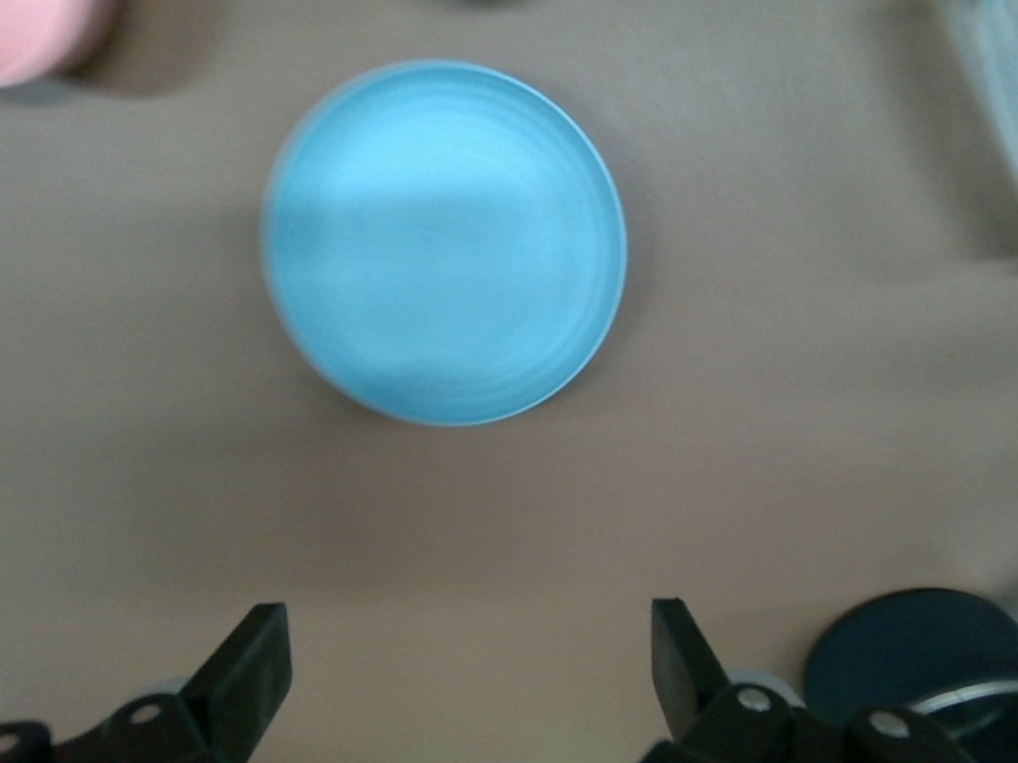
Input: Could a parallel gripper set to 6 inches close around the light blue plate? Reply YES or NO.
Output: NO.
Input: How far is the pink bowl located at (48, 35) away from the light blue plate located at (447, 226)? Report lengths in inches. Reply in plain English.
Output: 8.4 inches or so.
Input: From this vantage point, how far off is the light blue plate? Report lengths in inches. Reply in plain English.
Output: Somewhere near 13.9 inches.
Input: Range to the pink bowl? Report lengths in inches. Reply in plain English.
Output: Approximately 11.8 inches.
